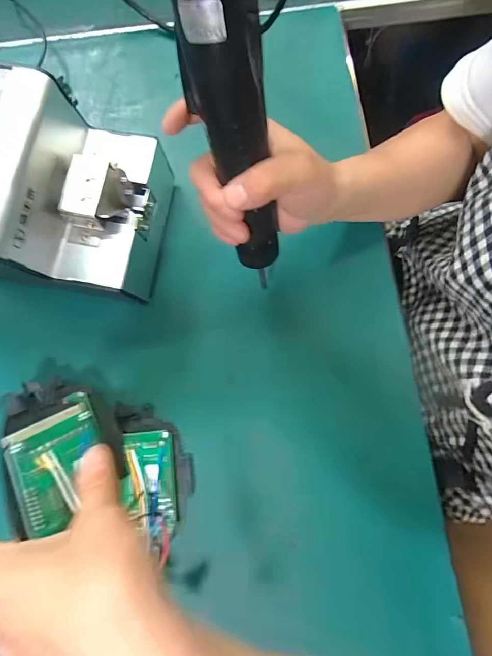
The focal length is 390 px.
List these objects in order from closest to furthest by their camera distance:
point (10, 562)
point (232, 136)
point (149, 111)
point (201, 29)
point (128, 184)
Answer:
point (201, 29)
point (10, 562)
point (232, 136)
point (128, 184)
point (149, 111)

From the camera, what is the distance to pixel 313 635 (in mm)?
323

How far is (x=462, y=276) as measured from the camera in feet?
0.927

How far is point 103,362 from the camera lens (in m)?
0.344

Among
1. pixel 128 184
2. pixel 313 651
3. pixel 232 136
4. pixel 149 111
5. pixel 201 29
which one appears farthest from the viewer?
pixel 149 111

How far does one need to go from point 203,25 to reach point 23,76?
0.453 feet

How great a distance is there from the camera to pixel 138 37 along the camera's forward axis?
0.363 meters

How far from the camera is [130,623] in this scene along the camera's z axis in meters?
0.179

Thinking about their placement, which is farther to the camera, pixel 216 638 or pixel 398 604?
pixel 398 604

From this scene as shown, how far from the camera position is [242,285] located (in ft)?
1.116

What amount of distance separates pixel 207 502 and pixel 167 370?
0.362ft

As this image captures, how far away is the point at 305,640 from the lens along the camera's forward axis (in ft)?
1.058

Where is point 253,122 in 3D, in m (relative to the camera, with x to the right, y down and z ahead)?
(0.004, -0.124, 0.213)

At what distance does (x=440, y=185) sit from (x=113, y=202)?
26.3 centimetres

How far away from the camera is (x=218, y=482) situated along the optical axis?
34.7 centimetres

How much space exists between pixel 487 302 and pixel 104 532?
0.876 feet

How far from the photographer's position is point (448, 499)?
1.625 ft

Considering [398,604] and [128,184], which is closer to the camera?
[128,184]

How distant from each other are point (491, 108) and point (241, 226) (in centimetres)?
19.9

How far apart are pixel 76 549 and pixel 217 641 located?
7.3 centimetres

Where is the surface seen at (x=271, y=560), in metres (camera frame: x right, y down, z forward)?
(0.018, 0.172, 0.338)

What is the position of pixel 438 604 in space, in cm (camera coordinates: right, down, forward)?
(14.2, 19.8, 33.7)

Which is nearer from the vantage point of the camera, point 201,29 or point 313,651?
point 201,29
